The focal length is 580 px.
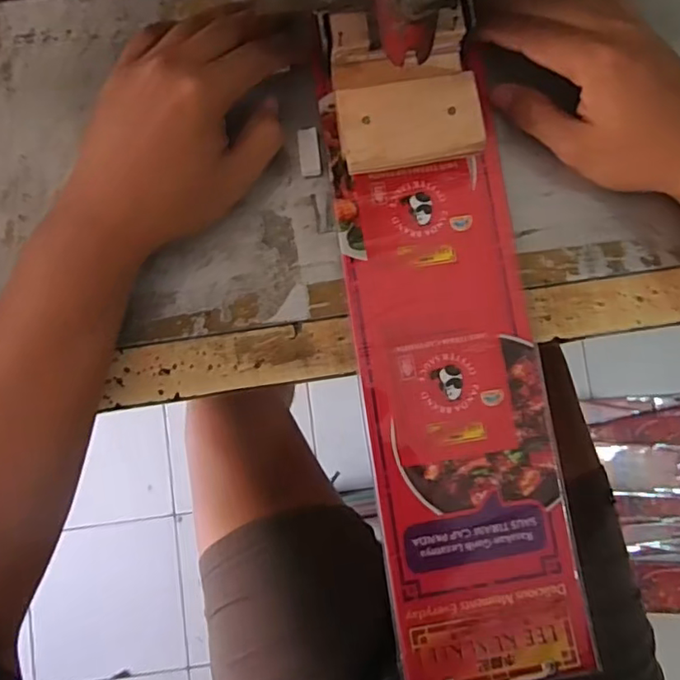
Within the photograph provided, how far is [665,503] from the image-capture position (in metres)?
1.210

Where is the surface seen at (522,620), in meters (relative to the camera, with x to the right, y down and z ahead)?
(0.104, 0.160, 0.330)

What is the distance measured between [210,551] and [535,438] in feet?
1.294

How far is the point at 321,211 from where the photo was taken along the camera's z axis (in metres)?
0.358

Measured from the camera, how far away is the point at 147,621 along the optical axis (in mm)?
1258

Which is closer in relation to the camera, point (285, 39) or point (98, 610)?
point (285, 39)

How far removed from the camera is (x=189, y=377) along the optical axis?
35.4cm

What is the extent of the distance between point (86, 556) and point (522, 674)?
3.647ft

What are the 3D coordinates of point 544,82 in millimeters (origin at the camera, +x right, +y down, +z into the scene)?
(123, -155, 347)

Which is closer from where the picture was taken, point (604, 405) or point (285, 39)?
point (285, 39)

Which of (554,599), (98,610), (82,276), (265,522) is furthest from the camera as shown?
(98,610)

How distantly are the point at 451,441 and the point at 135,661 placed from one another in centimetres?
119.0

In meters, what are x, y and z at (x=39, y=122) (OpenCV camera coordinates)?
(-0.185, -0.134, 0.365)

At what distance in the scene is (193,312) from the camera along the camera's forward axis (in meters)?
0.352

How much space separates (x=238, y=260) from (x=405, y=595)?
21.8 cm

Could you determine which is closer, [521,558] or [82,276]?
[82,276]

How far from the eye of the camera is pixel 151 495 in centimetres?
127.0

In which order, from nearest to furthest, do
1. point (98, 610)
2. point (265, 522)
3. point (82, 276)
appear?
point (82, 276), point (265, 522), point (98, 610)

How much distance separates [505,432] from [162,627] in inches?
46.58

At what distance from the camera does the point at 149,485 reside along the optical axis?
49.94 inches

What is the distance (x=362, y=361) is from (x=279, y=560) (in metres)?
0.341

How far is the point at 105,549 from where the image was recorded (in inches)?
48.55

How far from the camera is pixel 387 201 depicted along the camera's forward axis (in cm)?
35.8
